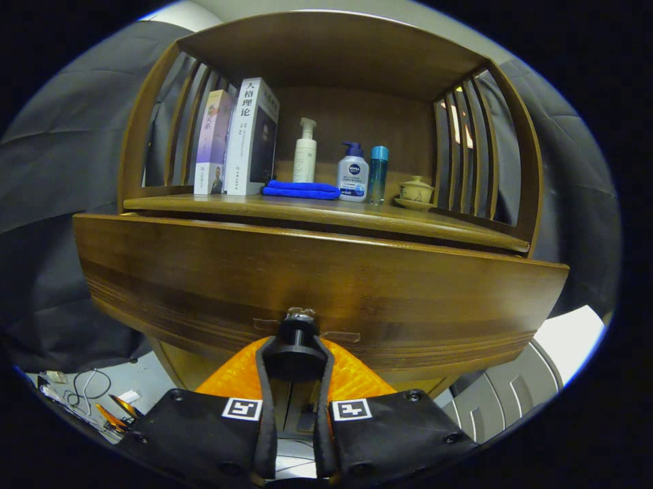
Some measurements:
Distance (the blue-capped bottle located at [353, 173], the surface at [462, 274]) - 372 millimeters
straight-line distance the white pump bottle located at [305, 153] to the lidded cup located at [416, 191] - 262 millimeters
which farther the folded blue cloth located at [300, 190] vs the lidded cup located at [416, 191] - the lidded cup
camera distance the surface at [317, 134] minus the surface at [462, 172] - 167 millimeters
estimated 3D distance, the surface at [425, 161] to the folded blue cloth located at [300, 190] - 403 millimeters
